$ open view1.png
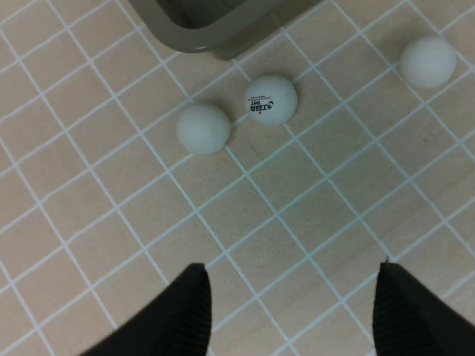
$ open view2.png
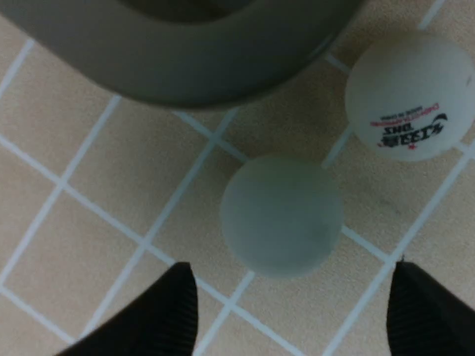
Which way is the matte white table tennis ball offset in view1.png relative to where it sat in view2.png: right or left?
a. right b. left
b
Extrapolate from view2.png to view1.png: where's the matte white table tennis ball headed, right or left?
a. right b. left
b
